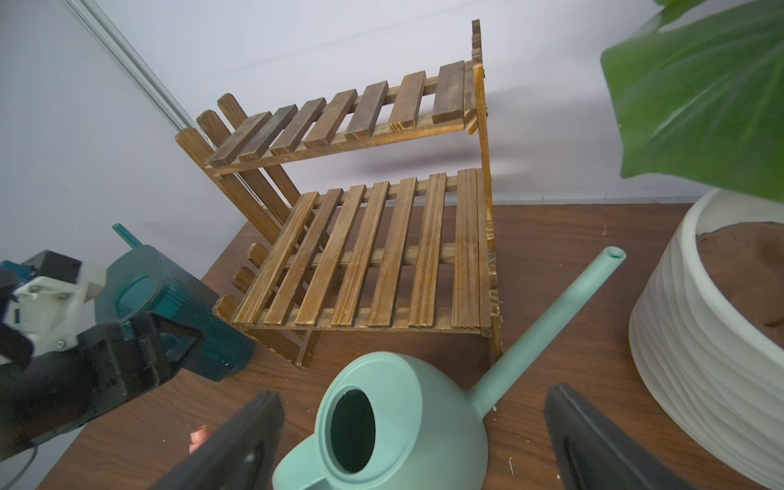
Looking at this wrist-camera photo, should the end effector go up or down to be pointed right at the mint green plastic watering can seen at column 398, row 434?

down

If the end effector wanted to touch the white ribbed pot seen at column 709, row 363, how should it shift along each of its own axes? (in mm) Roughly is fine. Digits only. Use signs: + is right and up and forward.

(+220, -70, +80)

